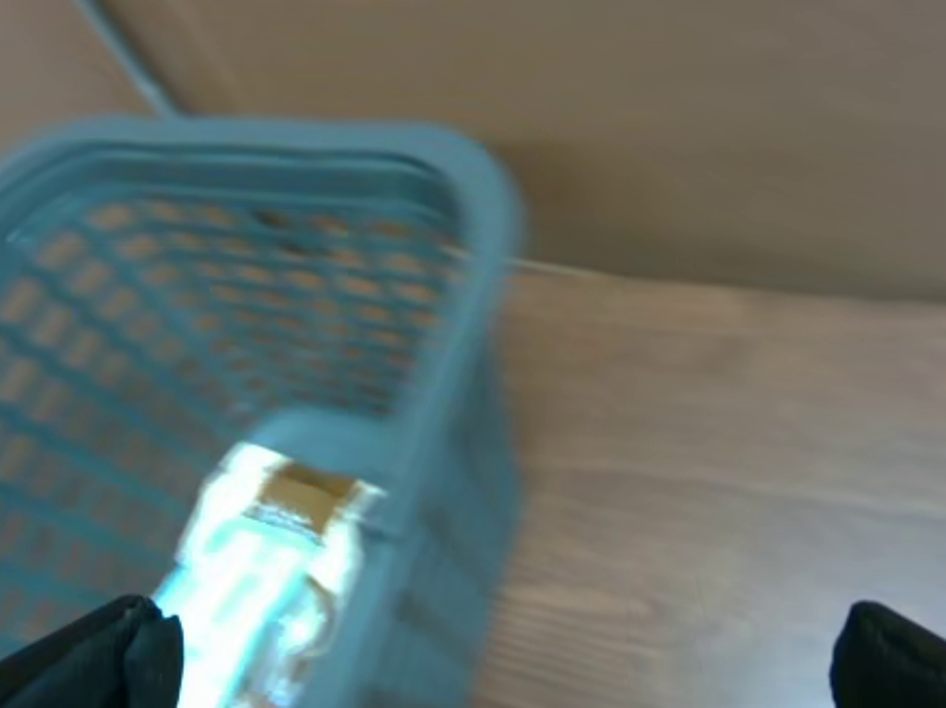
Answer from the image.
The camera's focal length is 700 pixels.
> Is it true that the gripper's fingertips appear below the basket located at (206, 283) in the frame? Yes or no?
Yes.
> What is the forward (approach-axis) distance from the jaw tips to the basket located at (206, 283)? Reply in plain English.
Depth-wise, along the approach, the basket located at (206, 283) lies in front of the fingers by 0.336 m.
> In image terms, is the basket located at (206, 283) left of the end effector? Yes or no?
Yes
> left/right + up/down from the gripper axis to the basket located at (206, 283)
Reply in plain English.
Aligning the claw with the basket located at (206, 283) in the gripper's own frame takes 0.170 m left and 0.056 m down.
